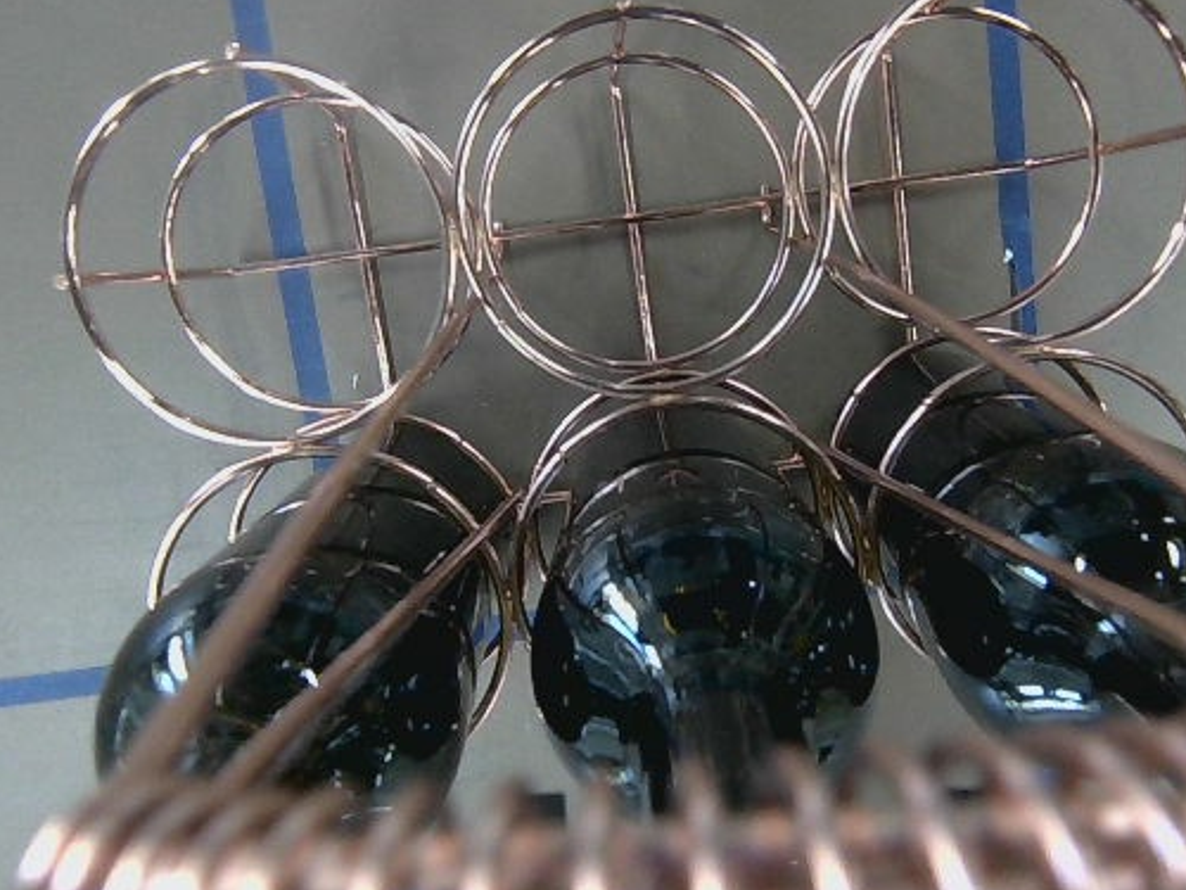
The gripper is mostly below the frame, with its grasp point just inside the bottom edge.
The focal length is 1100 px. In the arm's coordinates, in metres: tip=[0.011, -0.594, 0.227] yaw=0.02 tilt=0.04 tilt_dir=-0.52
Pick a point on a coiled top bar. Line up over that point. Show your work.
Coiled top bar: at (689, 884)
Spot straight below the gripper: (686, 544)
Error right in the image ≈ -0.012 m
Error up in the image ≈ 0.015 m, ignoring height (the point only appears below the landing spot because of the viewpoint)
Image right, in the arm's axes = (cos(yaw), sin(yaw)) = (cos(0.02), sin(0.02)) = (1.000, 0.020)
Image up, in the arm's axes = (-sin(yaw), cos(yaw)) = (-0.020, 1.000)
Move = error right × image right + error up × image up = -0.012 × (1.000, 0.020) + 0.015 × (-0.020, 1.000) = (-0.012, 0.015) m
Goal = tip + move = (0.011, -0.594) + (-0.012, 0.015) = (-0.001, -0.579) m
Distance to move = √((-0.012)² + 0.015²) = 0.019 m
Lined up to begin with (within 0.02 m)? 0.019 < 0.02, so yes
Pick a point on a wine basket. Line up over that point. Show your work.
Wine basket: at (625, 202)
Spot straight below the gripper: (686, 544)
Error right in the image ≈ -0.020 m
Error up in the image ≈ 0.115 m
Image right, in the arm's axes = (cos(yaw), sin(yaw)) = (cos(0.02), sin(0.02)) = (1.000, 0.020)
Image up, in the arm's axes = (-sin(yaw), cos(yaw)) = (-0.020, 1.000)
Move = error right × image right + error up × image up = -0.020 × (1.000, 0.020) + 0.115 × (-0.020, 1.000) = (-0.022, 0.115) m
Goal = tip + move = (0.011, -0.594) + (-0.022, 0.115) = (-0.011, -0.479) m
Distance to move = √((-0.022)² + 0.115²) = 0.117 m
Lined up to begin with (within 0.02 m)? 0.117 ≥ 0.02, so no
